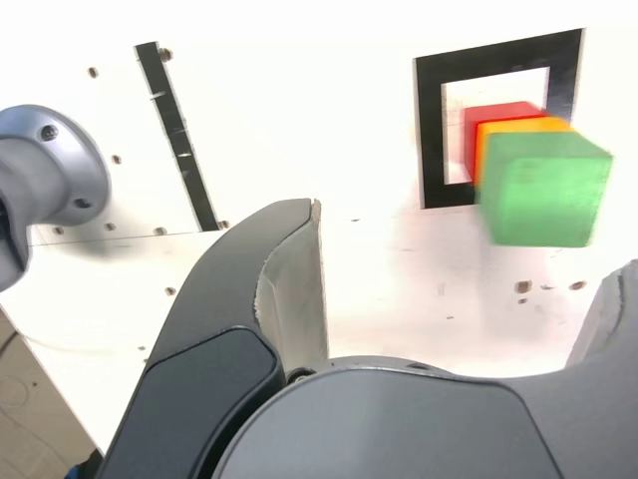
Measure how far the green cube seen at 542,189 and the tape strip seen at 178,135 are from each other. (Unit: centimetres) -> ~25.5 centimetres
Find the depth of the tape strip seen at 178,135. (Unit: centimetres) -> ~30.3 centimetres
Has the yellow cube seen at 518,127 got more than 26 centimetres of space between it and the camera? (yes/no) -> no
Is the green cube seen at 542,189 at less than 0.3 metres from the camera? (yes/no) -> yes
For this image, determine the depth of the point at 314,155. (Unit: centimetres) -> ~29.2 centimetres
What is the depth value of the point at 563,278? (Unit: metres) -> ~0.305 metres
